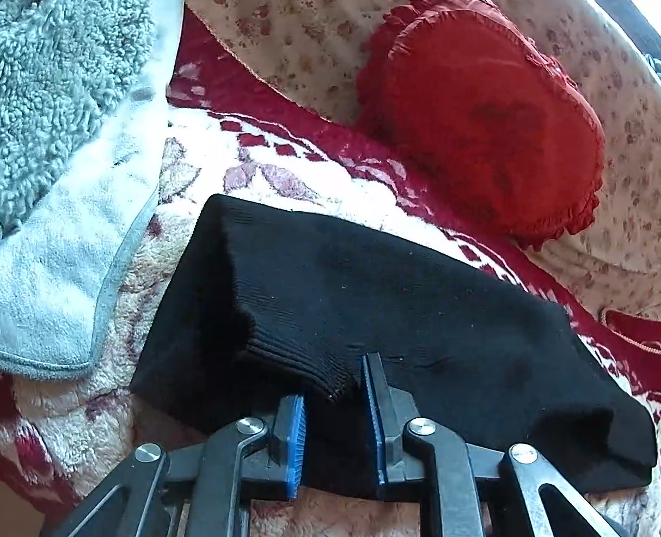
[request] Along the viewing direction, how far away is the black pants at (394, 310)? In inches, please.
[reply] Measured from the camera, the black pants at (394, 310) is 6.4 in away.
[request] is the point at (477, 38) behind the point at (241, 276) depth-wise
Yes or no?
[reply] yes
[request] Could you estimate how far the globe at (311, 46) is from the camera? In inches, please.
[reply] I don't see a globe.
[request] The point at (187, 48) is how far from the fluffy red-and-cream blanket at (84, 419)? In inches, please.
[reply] The distance of the fluffy red-and-cream blanket at (84, 419) from the point at (187, 48) is about 15.2 in.
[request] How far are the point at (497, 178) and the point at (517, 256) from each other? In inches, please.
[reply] The distance from the point at (497, 178) to the point at (517, 256) is 4.3 in.
